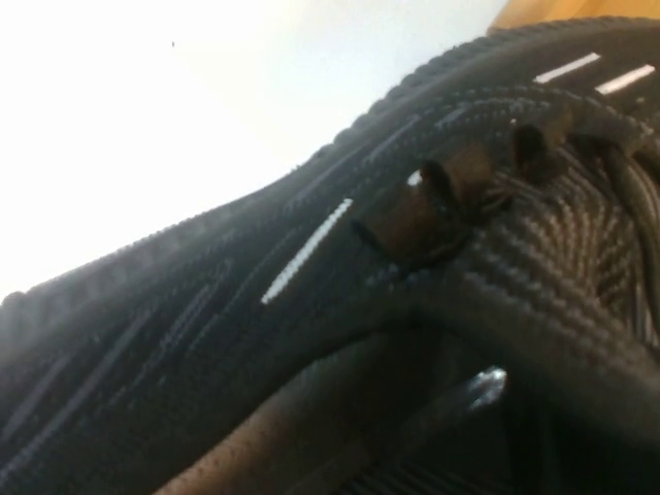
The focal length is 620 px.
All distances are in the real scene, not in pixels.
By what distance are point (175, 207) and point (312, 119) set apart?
102 mm

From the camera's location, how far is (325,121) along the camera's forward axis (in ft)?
1.197

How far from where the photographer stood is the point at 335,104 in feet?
1.193

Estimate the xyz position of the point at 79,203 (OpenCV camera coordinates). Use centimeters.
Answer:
(-15.6, -3.3, 40.3)

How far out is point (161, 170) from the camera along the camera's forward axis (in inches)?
15.41

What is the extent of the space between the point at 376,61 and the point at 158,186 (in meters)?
0.154

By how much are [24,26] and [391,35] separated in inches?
9.70

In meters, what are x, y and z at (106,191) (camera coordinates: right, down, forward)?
(-0.137, -0.041, 0.400)

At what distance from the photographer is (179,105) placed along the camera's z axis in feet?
1.280

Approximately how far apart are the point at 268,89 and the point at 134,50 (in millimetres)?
96

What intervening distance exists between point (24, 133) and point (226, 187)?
0.148 meters

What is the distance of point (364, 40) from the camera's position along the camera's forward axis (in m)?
0.362

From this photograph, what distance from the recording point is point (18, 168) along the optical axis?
1.358 feet

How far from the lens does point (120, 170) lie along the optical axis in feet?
1.309

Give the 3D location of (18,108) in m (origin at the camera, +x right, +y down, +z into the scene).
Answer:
(-0.202, -0.097, 0.417)

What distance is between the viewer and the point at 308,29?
371 mm

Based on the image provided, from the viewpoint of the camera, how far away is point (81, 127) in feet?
1.336

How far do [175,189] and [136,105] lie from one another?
61 millimetres
